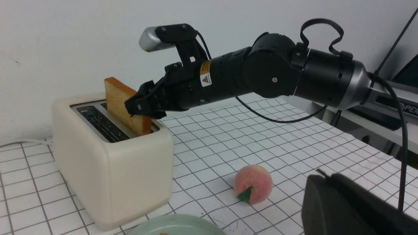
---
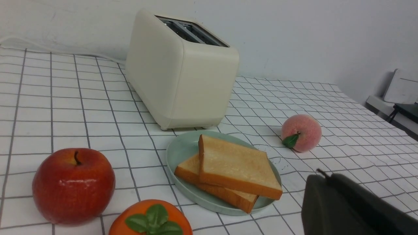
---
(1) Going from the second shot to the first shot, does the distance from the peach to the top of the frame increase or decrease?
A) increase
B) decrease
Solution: A) increase
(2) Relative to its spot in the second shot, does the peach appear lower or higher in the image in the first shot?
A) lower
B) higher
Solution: A) lower
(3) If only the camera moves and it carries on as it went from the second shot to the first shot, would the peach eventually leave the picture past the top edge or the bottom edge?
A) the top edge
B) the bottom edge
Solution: B) the bottom edge
